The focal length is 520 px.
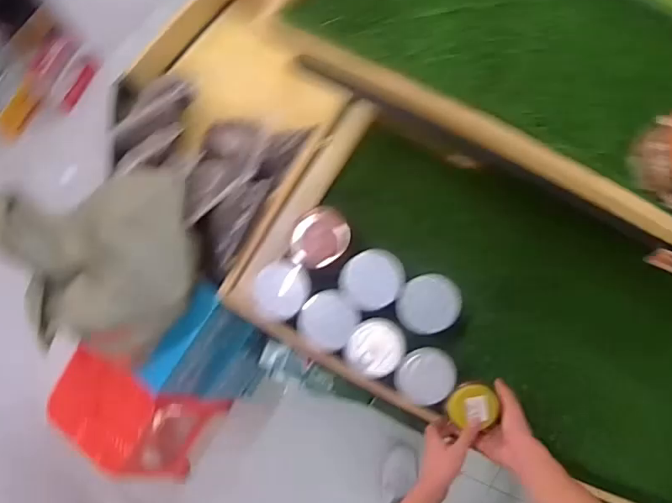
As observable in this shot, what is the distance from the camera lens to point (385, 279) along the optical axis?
83.2cm

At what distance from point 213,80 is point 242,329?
58.6 centimetres

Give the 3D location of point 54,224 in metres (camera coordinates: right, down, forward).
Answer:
(-0.549, -0.037, 0.899)

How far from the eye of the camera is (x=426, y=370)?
75.6 centimetres

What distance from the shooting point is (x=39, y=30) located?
1.55 metres

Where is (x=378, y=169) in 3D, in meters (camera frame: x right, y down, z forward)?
(0.094, -0.182, 1.142)

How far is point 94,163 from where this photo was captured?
5.974 feet

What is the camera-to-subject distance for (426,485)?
636 mm

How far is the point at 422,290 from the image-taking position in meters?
0.82

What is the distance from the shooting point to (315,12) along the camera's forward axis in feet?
2.02

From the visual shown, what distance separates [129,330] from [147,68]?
2.089ft

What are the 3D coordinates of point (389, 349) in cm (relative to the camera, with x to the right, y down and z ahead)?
(8.1, 15.2, 78.9)

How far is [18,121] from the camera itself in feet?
5.47

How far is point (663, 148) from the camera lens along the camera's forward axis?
45.4cm
